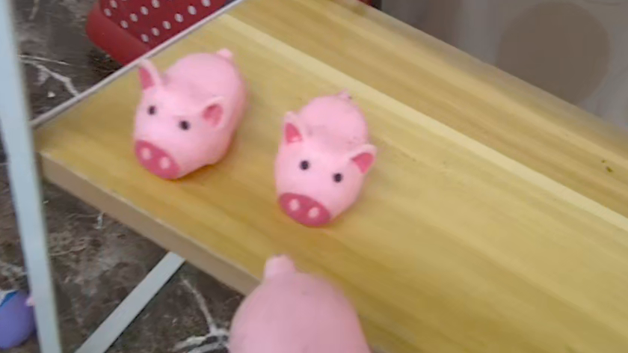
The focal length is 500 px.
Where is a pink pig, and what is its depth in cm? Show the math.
Position in the image: (191, 100)
Endpoints: (189, 54), (189, 172)
Span in pixels = 172 - 54 = 118 px
True span ≈ 4.0 cm
Distance from the camera = focal length · true span / span in pixels = 500 · 4.0 / 118 = 16.9 cm
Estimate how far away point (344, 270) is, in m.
0.16
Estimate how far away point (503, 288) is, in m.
0.17
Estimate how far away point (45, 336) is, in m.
0.23
